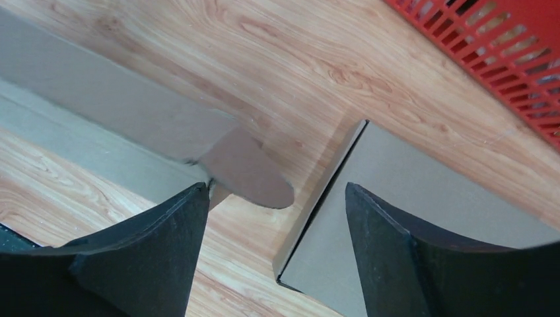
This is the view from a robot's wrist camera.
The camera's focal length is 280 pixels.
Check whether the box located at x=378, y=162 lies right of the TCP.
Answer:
yes
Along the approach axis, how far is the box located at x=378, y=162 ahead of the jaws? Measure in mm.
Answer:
Around 97 millimeters to go.
